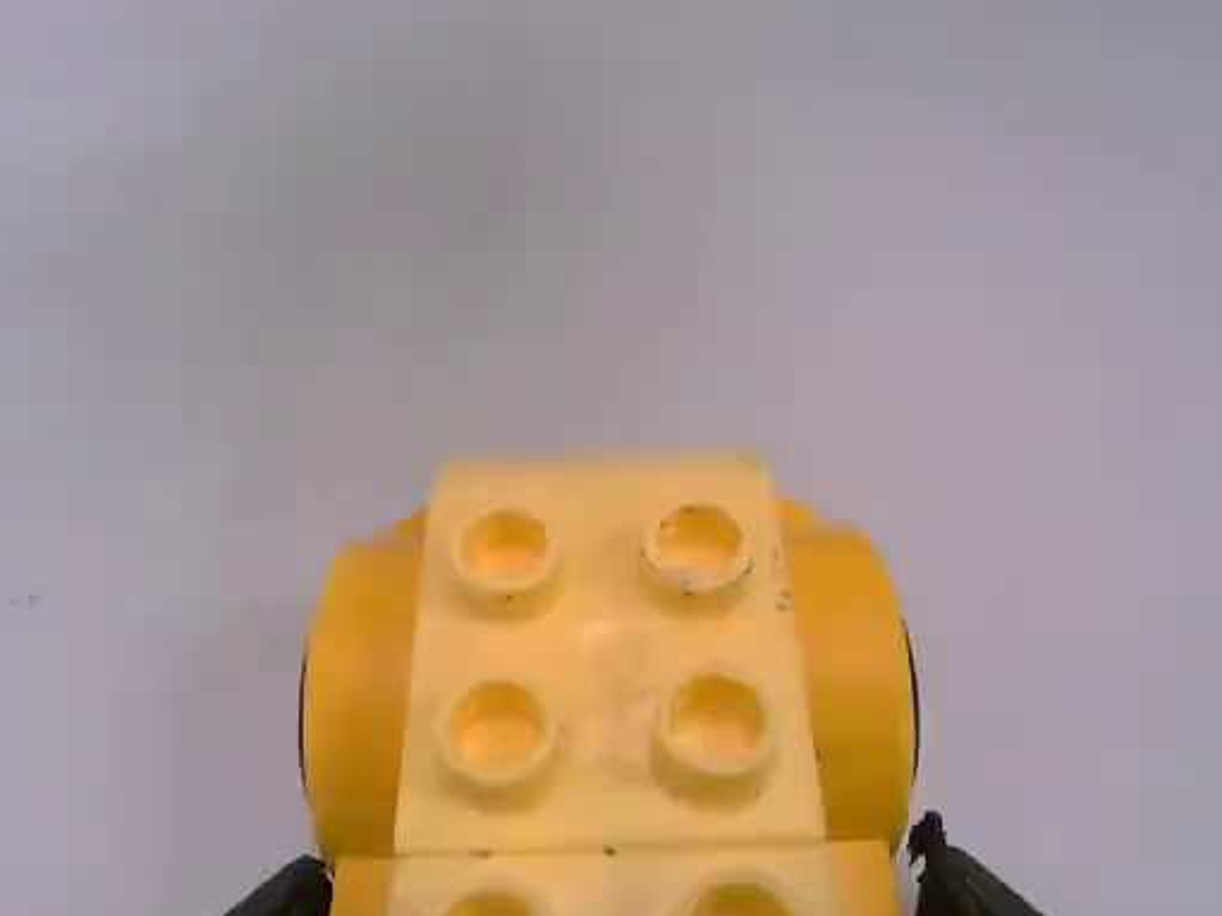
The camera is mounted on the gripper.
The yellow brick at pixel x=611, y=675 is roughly 29 mm across.
